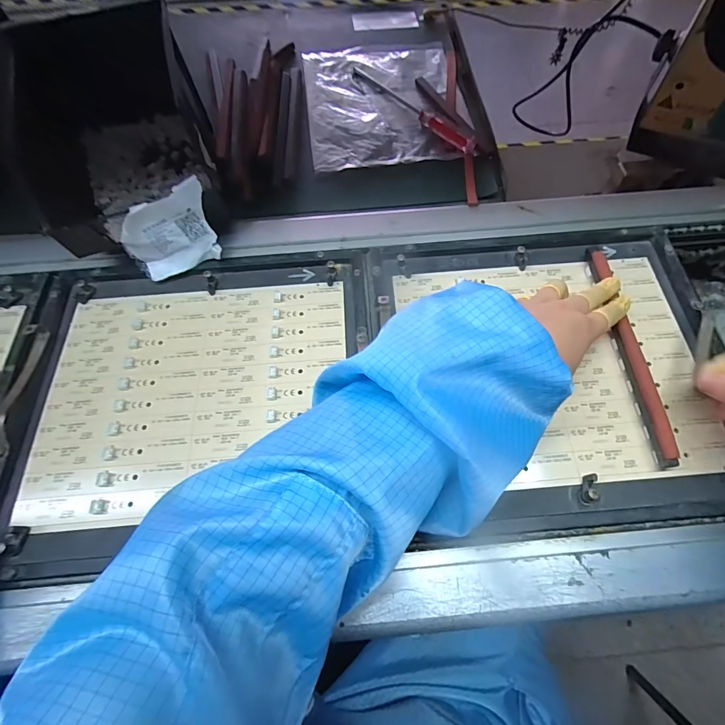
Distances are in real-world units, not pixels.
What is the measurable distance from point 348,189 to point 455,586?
0.403 meters

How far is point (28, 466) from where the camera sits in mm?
338

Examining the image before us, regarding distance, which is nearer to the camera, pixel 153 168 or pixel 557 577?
pixel 557 577

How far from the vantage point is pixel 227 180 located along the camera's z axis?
0.427 m

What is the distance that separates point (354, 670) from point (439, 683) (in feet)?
0.293

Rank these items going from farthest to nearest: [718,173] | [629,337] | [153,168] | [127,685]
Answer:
[718,173]
[153,168]
[629,337]
[127,685]

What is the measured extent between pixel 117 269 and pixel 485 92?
74.7 centimetres

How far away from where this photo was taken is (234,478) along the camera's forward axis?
18.9 cm

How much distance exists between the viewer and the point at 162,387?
36.0cm

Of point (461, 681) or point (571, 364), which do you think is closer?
point (571, 364)

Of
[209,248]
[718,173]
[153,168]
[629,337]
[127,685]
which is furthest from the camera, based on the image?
[718,173]

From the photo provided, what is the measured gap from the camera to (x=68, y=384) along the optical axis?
1.204 feet

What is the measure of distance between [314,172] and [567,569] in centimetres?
45.4

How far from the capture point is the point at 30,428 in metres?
0.353

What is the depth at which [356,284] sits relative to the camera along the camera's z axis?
0.383m

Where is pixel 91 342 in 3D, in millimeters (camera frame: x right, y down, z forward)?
(-254, -20, 382)

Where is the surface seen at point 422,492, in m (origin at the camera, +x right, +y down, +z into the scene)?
(0.032, 0.067, 0.201)

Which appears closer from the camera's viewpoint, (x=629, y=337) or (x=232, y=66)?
(x=629, y=337)

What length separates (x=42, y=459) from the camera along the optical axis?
0.339m

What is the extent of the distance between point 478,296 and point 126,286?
369mm

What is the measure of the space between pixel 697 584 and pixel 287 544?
28.6 cm

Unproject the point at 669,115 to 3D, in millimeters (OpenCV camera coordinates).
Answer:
(383, -307, 452)

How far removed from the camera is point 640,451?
307 mm
